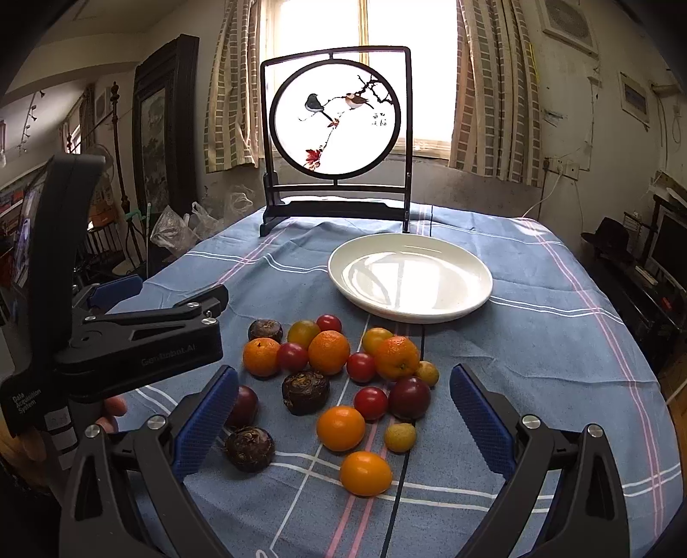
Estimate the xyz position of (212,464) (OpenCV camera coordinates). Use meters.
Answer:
(-0.111, 0.144, 0.166)

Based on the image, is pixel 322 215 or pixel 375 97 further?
pixel 322 215

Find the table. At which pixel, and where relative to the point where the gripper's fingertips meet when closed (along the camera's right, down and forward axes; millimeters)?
[558, 343], offset (293, 33, 142)

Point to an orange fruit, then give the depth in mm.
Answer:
(341, 428), 183 mm

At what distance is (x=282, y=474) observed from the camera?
16.4cm

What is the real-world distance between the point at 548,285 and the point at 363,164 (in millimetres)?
469

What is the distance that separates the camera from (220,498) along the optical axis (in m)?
0.138

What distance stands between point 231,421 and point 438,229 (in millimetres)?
600

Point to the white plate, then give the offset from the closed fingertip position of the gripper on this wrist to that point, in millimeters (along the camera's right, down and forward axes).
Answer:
[410,277], offset (103, -61, 286)

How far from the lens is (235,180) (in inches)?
54.95

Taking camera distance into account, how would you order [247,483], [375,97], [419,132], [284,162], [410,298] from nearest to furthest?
[247,483] < [410,298] < [375,97] < [419,132] < [284,162]

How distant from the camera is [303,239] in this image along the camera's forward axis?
553mm

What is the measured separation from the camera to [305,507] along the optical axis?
144 millimetres

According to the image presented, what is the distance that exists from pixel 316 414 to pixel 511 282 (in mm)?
398

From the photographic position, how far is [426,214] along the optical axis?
682mm

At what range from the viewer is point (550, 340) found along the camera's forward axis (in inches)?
11.05

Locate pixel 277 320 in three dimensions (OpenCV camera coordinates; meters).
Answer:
(-0.089, 0.036, 0.336)

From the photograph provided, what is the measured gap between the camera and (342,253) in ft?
1.445

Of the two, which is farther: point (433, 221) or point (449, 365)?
point (433, 221)

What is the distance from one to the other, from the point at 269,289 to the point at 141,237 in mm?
2055
